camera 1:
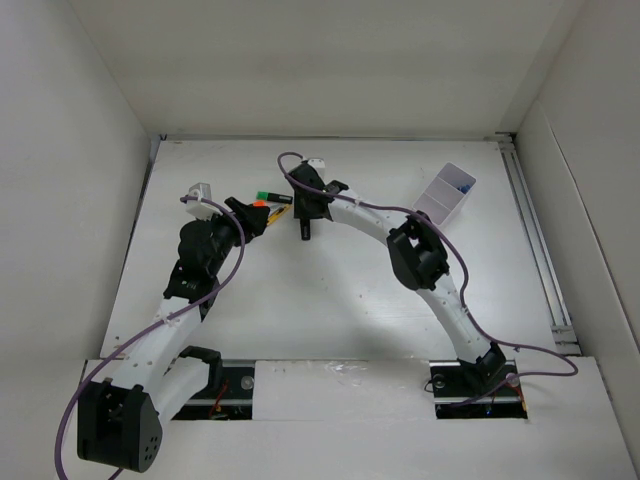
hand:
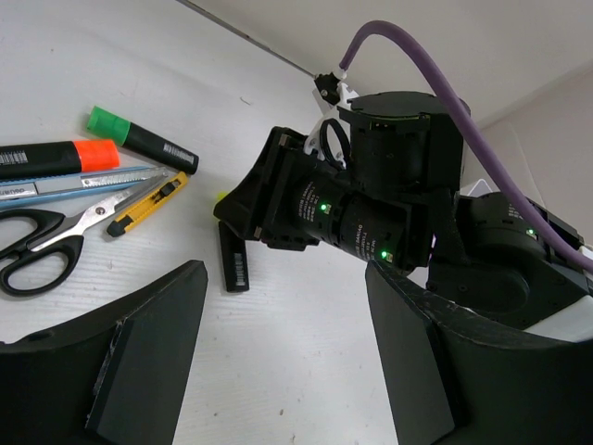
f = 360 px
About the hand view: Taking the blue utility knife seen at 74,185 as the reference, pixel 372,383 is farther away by 153 millimeters.
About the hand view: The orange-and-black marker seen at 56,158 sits 283 millimeters from the camera.
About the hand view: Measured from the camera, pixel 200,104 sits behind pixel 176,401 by 311 millimeters.
